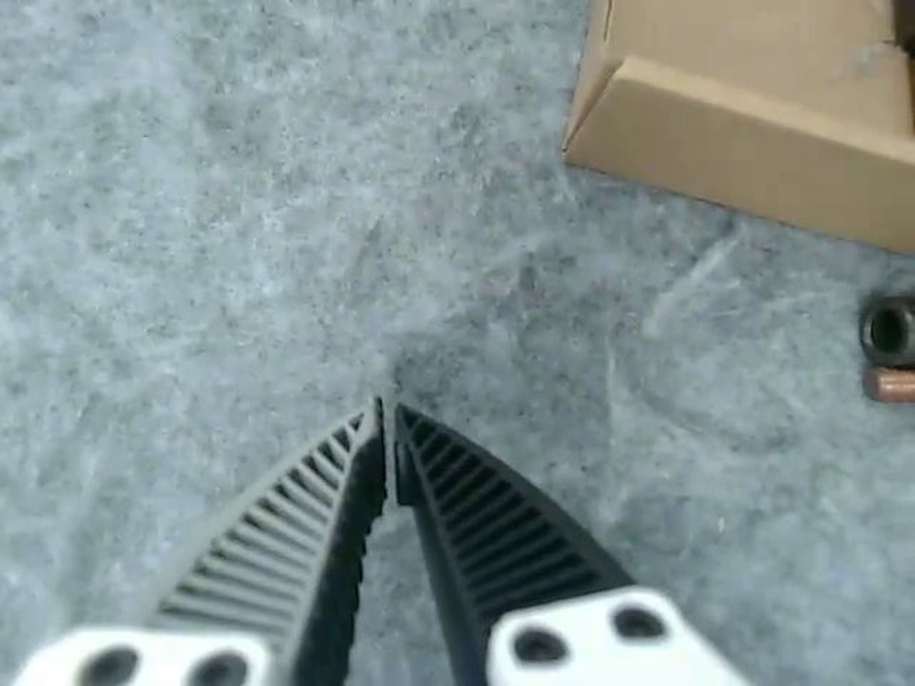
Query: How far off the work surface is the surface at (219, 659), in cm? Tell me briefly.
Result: It's 7.4 cm up.
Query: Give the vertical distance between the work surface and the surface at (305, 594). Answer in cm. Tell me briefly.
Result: Its height is 6.4 cm.
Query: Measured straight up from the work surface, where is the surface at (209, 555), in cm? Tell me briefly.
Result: It's 5.8 cm up.
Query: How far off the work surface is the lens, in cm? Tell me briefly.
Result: The camera is at 15.3 cm.
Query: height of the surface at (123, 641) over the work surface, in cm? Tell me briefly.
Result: It's 7.2 cm up.
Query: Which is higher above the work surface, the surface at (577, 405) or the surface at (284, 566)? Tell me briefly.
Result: It's the surface at (284, 566).
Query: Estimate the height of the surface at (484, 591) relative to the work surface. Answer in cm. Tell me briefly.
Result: It's 6.4 cm up.
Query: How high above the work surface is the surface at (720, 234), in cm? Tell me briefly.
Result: It's 0.0 cm up.
